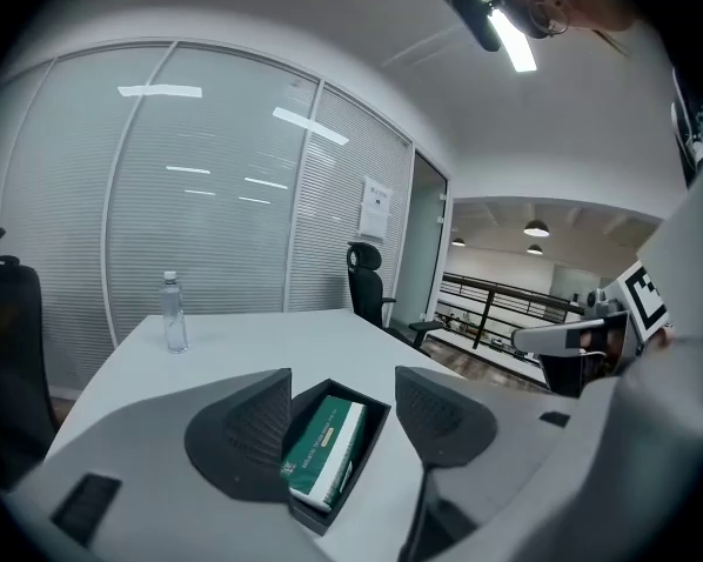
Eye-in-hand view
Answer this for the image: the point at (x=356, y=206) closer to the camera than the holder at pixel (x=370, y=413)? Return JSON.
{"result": false}

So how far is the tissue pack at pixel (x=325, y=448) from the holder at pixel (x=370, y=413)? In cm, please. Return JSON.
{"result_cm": 11.1}

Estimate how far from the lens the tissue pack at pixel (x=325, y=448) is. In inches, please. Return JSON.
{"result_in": 6.7}

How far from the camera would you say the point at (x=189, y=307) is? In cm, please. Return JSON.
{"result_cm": 76.7}

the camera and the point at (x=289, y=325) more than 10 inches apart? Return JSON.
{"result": true}

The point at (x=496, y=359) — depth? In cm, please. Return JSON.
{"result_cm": 182.7}

